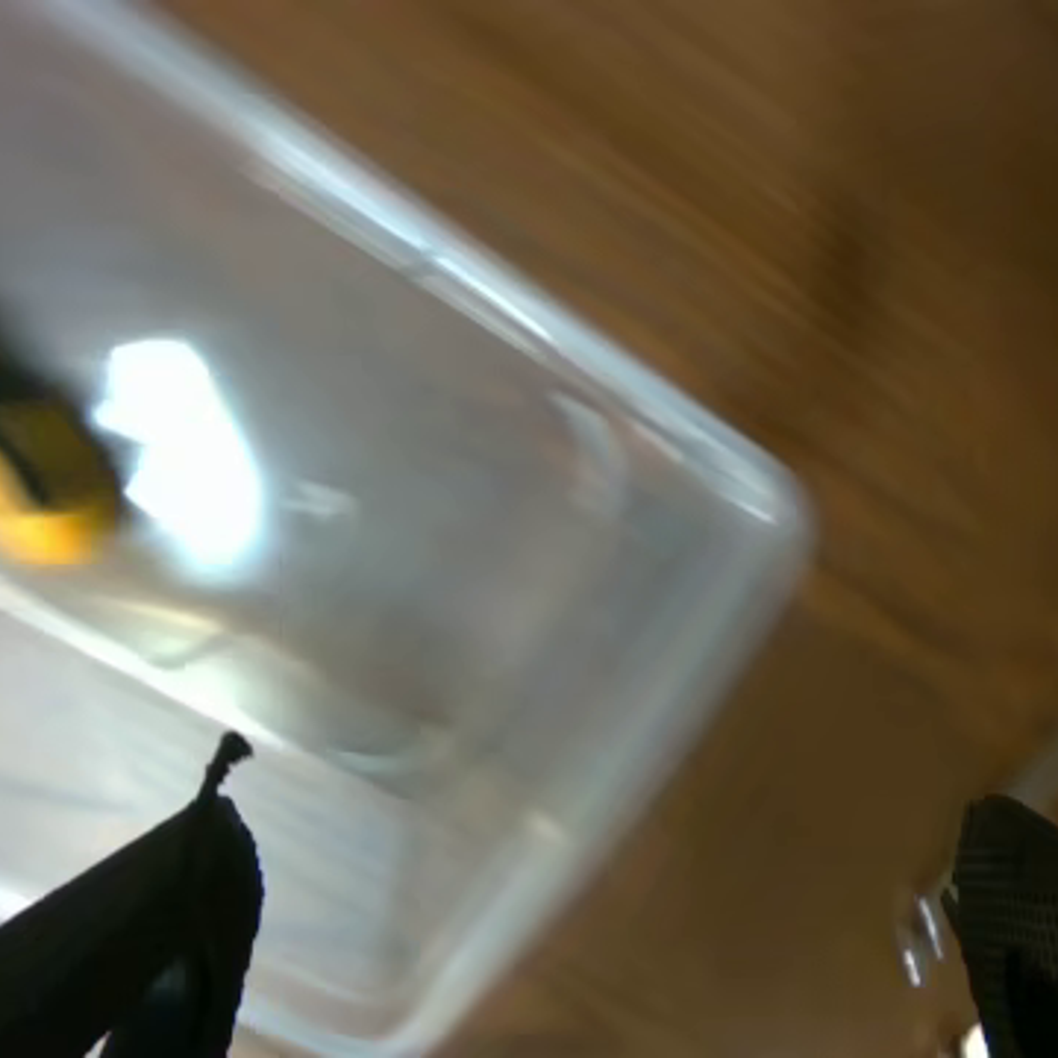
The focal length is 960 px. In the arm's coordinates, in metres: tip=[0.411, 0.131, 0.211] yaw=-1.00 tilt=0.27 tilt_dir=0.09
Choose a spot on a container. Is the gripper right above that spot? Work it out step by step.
Container: at (442, 583)
Spot straight below the gripper: (517, 502)
Error right in the picture ≈ -0.025 m
Error up in the picture ≈ -0.027 m
Picture right, in the arm's axes = (cos(yaw), sin(yaw)) = (cos(-1.00), sin(-1.00)) = (0.540, -0.841)
Picture up, in the arm's axes = (-sin(yaw), cos(yaw)) = (0.841, 0.540)
Move = error right · picture right + error up · picture up = -0.025 · (0.540, -0.841) + (-0.027) · (0.841, 0.540) = (-0.036, 0.006) m
New position = tip + move = (0.411, 0.131) + (-0.036, 0.006) = (0.375, 0.137) m
Distance to move = √((-0.036)² + 0.006²) = 0.036 m
Lined up (within 0.02 m)? 0.036 ≥ 0.02, so no
